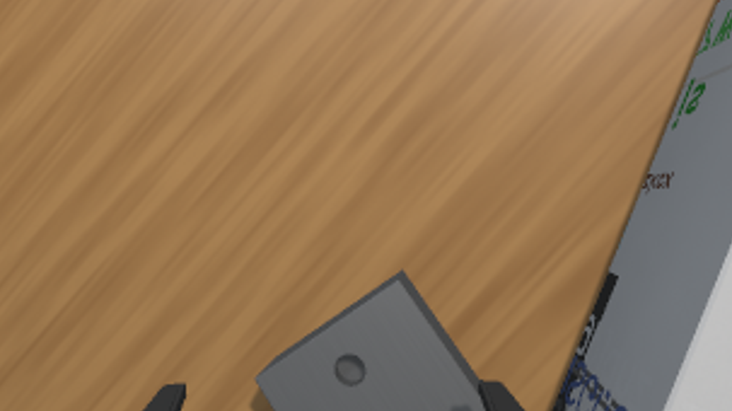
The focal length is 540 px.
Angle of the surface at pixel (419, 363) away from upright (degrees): 90 degrees
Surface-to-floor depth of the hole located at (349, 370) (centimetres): 0.5 centimeters
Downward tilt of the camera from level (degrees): 83 degrees
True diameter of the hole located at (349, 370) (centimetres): 1.0 centimeters
